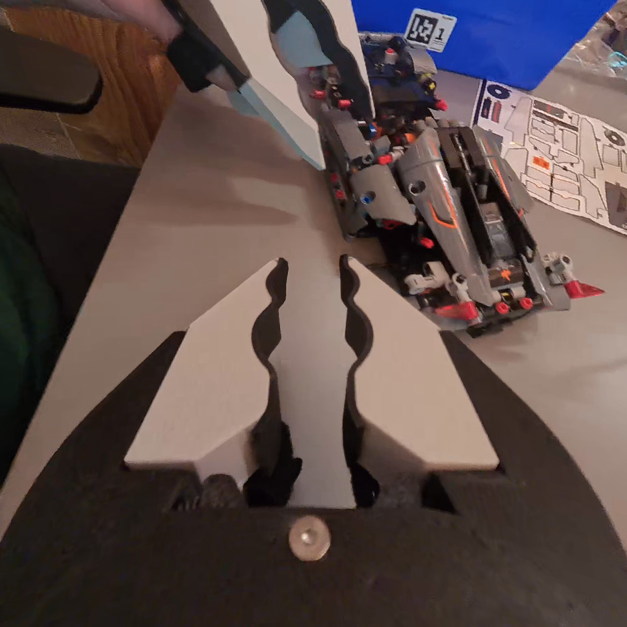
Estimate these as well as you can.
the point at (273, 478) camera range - 0.18 metres.
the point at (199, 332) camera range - 0.09 metres.
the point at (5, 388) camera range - 0.17 metres.
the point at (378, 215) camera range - 0.20 metres.
